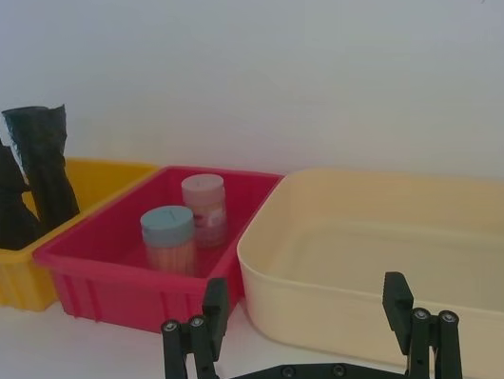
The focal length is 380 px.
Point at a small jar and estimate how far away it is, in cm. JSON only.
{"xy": [168, 226], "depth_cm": 34.8}
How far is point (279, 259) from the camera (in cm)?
44.2
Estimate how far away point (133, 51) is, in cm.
52.7
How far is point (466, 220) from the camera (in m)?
0.478
